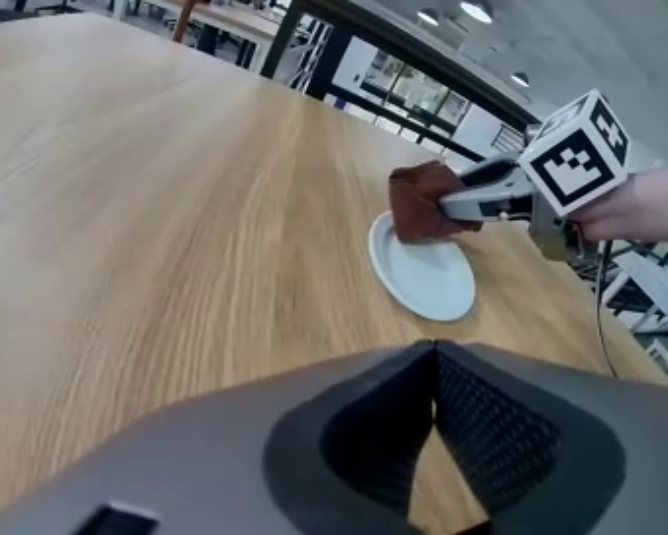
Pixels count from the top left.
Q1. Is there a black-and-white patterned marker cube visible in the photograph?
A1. Yes, there is.

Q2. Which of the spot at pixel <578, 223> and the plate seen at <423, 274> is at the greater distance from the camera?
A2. Probably the plate seen at <423, 274>.

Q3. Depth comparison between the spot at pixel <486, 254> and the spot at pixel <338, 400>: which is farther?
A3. The spot at pixel <486, 254> is farther.

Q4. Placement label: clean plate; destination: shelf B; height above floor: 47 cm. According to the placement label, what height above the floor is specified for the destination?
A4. 47 cm

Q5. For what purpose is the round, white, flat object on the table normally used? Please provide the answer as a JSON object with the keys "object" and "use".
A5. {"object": "plate", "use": "serving or holding food"}

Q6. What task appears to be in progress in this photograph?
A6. Wiping a plate with a cloth

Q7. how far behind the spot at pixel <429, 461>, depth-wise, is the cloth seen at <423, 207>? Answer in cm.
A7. Around 13.7 centimetres, I think.

